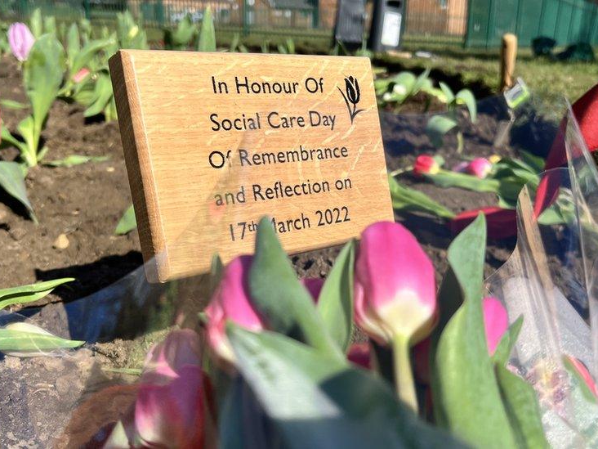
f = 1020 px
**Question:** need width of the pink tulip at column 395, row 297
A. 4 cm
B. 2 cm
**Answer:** A. 4 cm

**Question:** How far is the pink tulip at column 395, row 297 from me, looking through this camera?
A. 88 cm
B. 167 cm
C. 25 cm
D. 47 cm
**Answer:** D. 47 cm

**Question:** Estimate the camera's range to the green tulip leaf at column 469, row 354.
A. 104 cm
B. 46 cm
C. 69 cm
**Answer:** B. 46 cm

